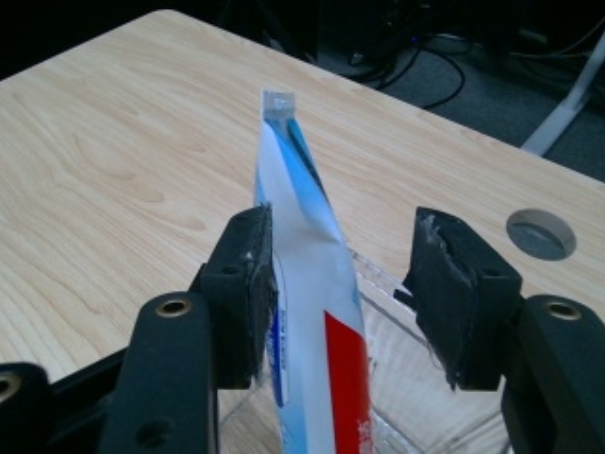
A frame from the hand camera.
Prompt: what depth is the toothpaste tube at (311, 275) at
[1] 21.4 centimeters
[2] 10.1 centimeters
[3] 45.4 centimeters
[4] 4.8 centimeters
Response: 2

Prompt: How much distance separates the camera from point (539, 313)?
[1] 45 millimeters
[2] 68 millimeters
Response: 2

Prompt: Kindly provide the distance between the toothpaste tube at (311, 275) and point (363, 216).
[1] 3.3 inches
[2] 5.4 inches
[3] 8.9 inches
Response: 3

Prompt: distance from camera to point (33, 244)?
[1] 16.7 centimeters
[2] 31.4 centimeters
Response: 2

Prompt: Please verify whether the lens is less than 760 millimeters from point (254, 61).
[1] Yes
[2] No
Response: 1

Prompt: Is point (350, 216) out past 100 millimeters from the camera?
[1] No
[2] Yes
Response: 2

